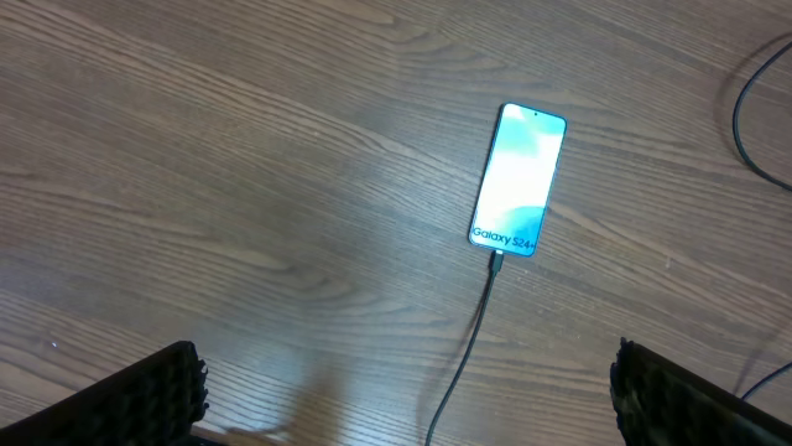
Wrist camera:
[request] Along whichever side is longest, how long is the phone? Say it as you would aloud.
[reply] Fifteen centimetres.
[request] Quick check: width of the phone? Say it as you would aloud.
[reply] Seven centimetres.
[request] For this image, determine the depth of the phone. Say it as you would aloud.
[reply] Forty-three centimetres.
